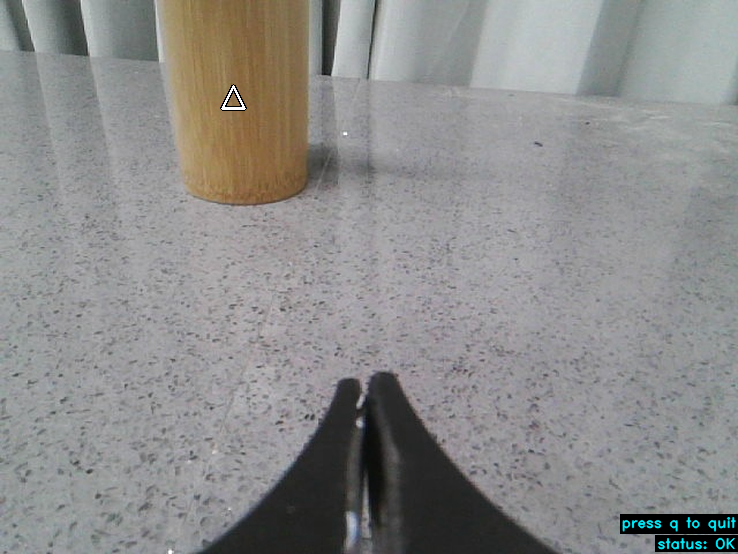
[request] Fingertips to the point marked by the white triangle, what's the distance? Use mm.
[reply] about 238 millimetres
